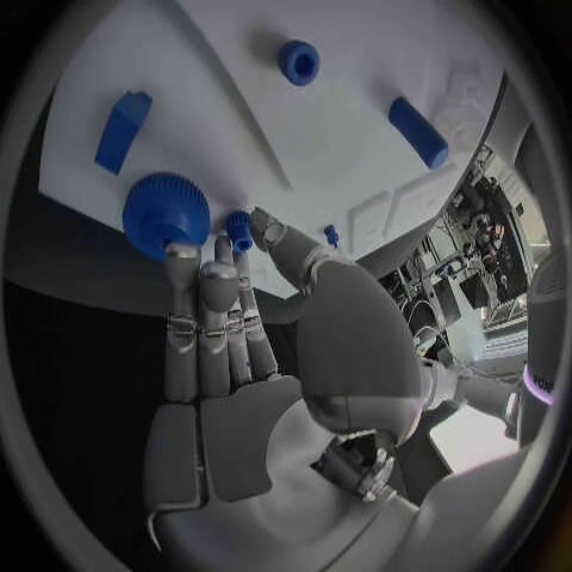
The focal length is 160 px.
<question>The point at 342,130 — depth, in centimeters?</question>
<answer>8.1 centimeters</answer>
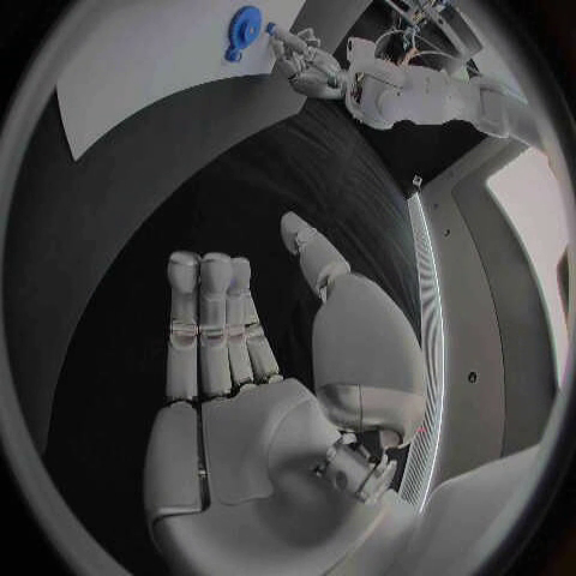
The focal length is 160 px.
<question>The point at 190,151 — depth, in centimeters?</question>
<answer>23.5 centimeters</answer>
